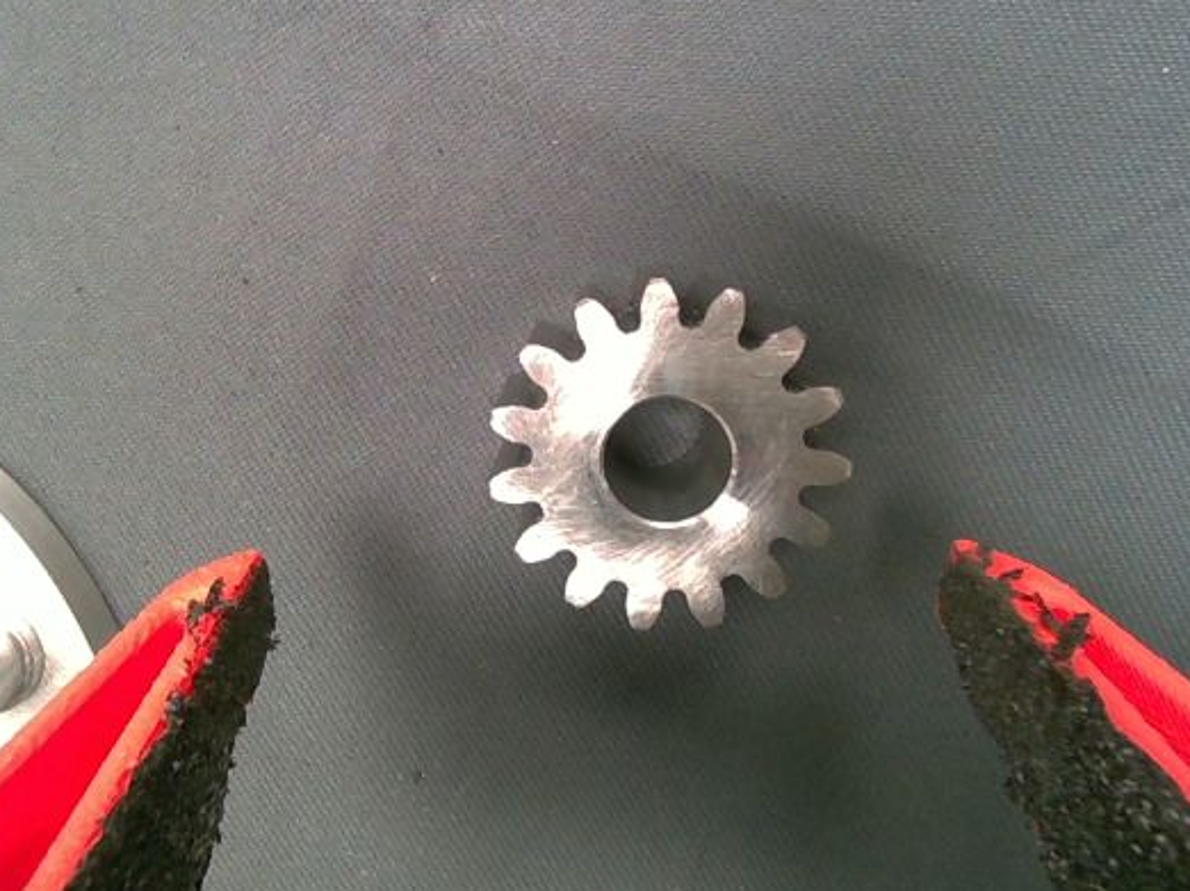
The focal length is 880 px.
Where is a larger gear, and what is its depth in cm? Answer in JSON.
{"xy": [655, 358], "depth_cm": 10.9}
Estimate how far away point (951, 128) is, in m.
0.116
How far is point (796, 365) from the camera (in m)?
0.121
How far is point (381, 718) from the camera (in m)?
0.133
